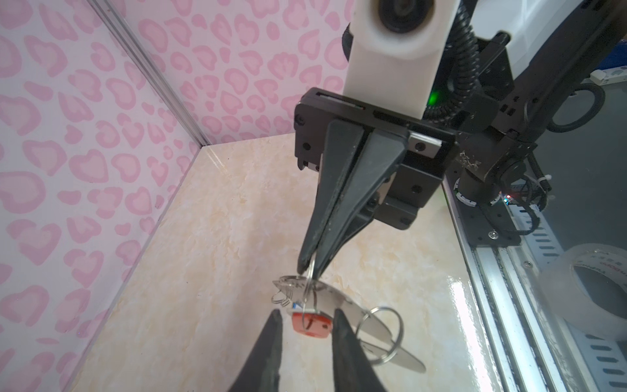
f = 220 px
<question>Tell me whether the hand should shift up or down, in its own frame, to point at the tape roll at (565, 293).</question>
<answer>down</answer>
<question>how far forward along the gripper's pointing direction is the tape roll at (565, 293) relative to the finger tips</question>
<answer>134 mm</answer>
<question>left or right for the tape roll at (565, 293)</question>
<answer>right</answer>
